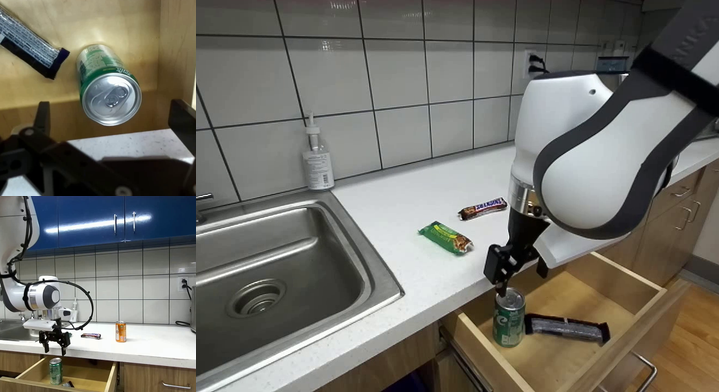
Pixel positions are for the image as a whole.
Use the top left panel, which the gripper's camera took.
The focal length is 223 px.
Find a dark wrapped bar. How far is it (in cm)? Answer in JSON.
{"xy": [5, 31], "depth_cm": 25.3}
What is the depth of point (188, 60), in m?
0.219
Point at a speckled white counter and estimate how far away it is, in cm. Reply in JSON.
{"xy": [133, 144], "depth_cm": 17.6}
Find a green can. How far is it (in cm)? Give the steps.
Location: (108, 83)
Endpoints: (79, 87), (137, 81)
Apparent span = sqrt((137 - 79)^2 + (87 - 81)^2) = 58 px
Physical span: about 5.2 cm
Depth = focal length * physical span / apparent span = 223 * 5.2 / 58 = 20.0 cm
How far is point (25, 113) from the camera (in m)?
0.326
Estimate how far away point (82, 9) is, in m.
0.267
